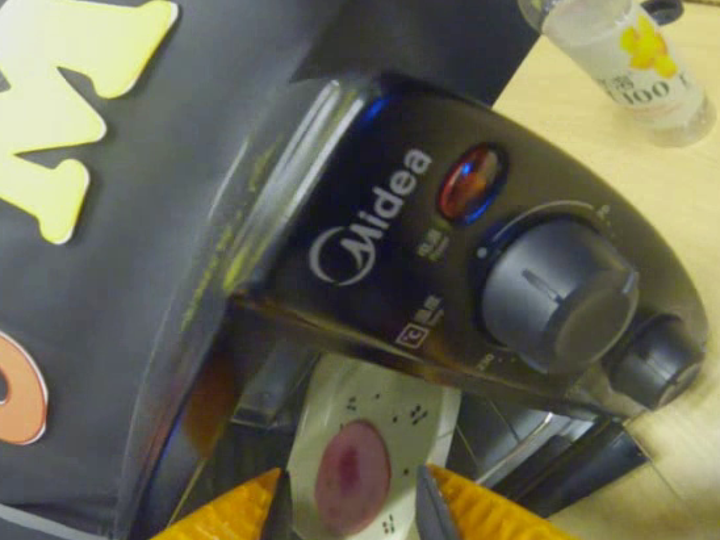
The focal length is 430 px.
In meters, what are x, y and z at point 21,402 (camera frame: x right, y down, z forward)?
(-0.531, 0.220, 0.466)

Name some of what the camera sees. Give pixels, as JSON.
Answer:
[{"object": "pale flat plate", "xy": [359, 471]}]

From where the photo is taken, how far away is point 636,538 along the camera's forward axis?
0.131 m

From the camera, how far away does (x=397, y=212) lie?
2.83 inches

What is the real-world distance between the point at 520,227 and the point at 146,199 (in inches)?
17.53

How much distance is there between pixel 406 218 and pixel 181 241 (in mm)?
430

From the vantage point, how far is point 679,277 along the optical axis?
11.0 cm

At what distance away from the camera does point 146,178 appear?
1.365ft

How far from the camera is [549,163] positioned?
0.253ft

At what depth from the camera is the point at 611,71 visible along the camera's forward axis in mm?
174

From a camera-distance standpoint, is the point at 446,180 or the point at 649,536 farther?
the point at 649,536

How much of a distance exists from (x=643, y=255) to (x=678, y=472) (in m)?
0.132

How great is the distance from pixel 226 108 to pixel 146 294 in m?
0.269

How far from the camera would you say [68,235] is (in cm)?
41.1

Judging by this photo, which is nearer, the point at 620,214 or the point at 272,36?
the point at 620,214

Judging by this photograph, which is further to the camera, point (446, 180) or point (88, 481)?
point (88, 481)

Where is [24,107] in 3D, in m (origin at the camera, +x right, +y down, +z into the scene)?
(-0.388, -0.236, 0.339)

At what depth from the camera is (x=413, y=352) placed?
8.5 cm
